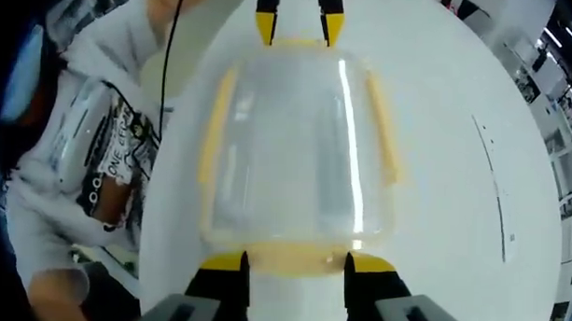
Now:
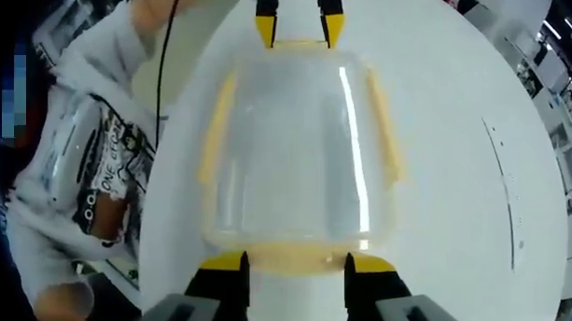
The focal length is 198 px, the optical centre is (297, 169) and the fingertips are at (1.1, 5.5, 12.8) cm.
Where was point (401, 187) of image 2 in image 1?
[399, 188]
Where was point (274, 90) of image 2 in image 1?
[274, 87]
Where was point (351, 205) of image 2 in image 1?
[348, 206]
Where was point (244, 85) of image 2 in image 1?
[243, 81]
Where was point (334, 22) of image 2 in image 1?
[334, 21]
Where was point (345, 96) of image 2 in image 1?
[344, 96]
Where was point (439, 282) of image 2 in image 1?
[437, 281]
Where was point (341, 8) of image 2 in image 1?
[342, 8]
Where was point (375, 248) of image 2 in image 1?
[372, 248]
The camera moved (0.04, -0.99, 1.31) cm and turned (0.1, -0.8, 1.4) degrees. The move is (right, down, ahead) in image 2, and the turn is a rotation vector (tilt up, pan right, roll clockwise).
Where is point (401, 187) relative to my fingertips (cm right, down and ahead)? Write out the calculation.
In image 1: (399, 188)
Lens distortion: small
With the camera's turn undone = (399, 188) rotated by (-0.1, 0.8, -1.4) degrees = (403, 186)
Disparity in x = 403 - 401 = 2 px, too small to triangulate
Depth by eye: about 20.3 cm
Right of the camera: about 11.9 cm
Down from the camera: about 2.1 cm
Offset = (right, down, depth) - fingertips = (11.9, 2.1, 20.3) - (1.1, 5.5, 12.8) = (10.8, -3.4, 7.5) cm
Between the fingers? no
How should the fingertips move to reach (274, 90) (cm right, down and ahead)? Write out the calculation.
In image 1: (274, 87)
Lens distortion: small
With the camera's turn undone = (274, 87) rotated by (-0.1, 0.8, -1.4) degrees = (275, 88)
Disparity in y = 88 - 90 = -2 px, too small to triangulate
Depth by eye: about 26.0 cm
Right of the camera: about -3.1 cm
Down from the camera: about -10.9 cm
Offset = (right, down, depth) - fingertips = (-3.1, -10.9, 26.0) - (1.1, 5.5, 12.8) = (-4.2, -16.4, 13.2) cm
Between the fingers? no
